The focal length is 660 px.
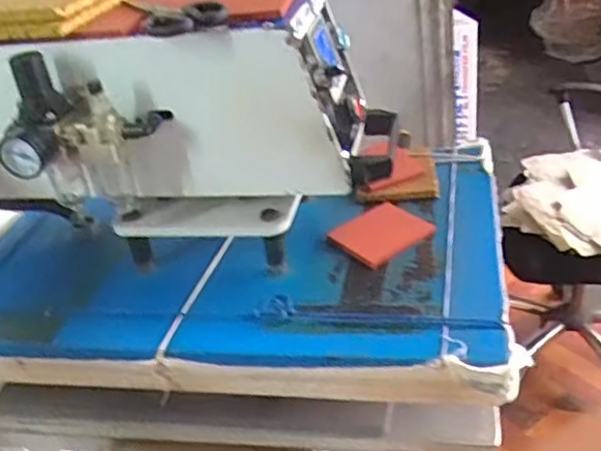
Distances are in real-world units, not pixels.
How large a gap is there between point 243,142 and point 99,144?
12.8 centimetres

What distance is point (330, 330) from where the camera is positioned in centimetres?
60.3

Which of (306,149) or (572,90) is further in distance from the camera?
(572,90)

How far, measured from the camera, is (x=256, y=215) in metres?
0.669

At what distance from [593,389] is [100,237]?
5.179 ft

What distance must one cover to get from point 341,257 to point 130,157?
0.238m

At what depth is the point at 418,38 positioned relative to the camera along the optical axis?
1.782m

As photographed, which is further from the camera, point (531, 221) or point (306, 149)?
point (531, 221)

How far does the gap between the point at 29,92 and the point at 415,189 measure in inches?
17.20

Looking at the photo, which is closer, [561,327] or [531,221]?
[531,221]

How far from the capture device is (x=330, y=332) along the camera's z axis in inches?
23.65

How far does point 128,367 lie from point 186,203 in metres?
0.169

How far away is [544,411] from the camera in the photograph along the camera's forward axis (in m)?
1.823

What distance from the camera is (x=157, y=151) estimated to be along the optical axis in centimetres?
63.3

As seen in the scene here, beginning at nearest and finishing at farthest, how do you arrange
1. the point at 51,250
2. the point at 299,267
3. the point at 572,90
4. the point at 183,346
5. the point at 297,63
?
the point at 297,63, the point at 183,346, the point at 299,267, the point at 51,250, the point at 572,90

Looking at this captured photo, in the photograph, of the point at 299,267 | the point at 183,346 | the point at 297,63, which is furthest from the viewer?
the point at 299,267

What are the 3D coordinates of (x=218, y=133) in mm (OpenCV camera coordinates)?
(-76, -85, 612)

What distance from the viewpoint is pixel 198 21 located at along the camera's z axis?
1.802ft

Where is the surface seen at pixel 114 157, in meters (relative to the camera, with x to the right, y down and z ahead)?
(-0.168, -0.061, 0.597)

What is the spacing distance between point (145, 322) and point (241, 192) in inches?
6.12

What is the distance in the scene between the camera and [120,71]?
1.947ft

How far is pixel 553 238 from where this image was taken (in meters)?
1.535

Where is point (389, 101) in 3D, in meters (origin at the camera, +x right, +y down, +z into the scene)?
(0.279, -0.388, 2.053)
